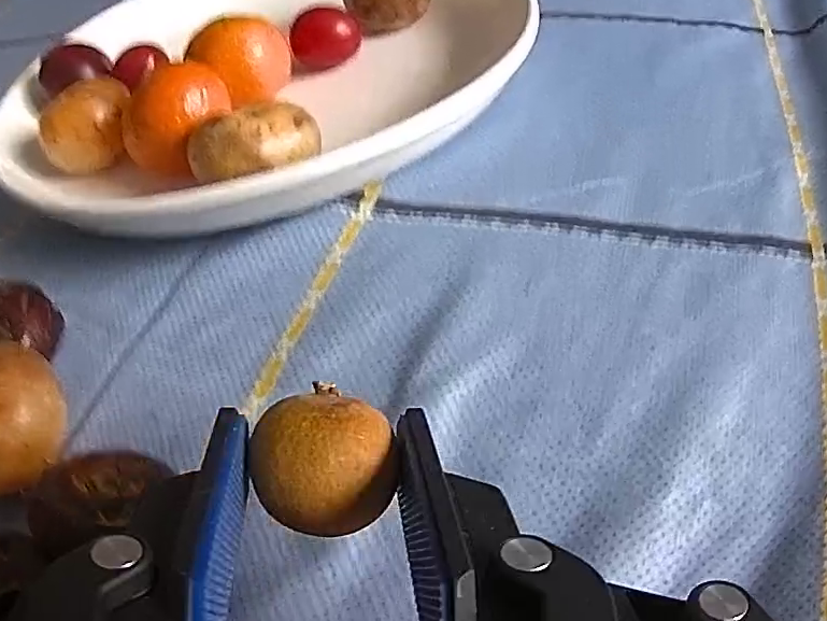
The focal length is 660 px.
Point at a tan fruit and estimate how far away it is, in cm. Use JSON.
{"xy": [322, 462], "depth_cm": 11.1}
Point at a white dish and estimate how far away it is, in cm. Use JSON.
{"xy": [412, 88], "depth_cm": 27.6}
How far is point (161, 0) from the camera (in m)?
0.371
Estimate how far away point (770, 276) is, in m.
0.170
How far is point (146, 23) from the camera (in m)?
0.366
